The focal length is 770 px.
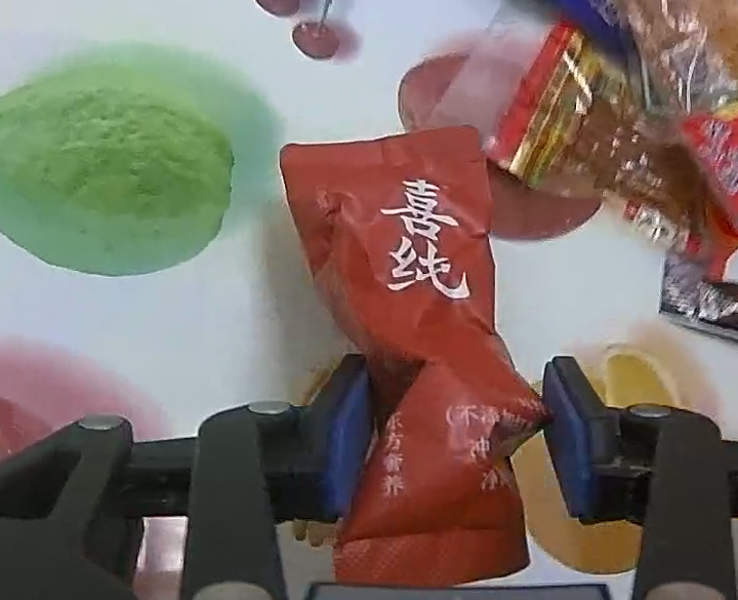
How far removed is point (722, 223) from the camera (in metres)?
0.27

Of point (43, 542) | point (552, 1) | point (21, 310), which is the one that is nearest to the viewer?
point (43, 542)

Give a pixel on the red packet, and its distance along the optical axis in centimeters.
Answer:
(427, 343), 15.9 centimeters

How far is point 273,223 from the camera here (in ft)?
0.77

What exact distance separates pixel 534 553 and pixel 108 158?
17.3 cm

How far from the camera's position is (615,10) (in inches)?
11.92

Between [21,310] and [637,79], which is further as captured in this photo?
[637,79]

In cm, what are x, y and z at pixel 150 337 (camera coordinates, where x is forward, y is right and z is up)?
(20.9, -6.1, -1.2)

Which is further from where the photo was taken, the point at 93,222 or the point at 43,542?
the point at 93,222

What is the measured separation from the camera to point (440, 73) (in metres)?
0.28

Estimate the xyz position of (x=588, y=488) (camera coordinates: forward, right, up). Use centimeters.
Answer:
(10.4, 3.0, -2.7)

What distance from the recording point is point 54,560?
7.0 cm

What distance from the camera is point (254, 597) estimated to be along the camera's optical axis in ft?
0.22

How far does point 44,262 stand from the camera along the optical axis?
8.24 inches

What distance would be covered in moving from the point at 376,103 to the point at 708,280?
139 mm

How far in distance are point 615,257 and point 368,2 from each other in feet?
0.45

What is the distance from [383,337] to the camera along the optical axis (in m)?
0.16
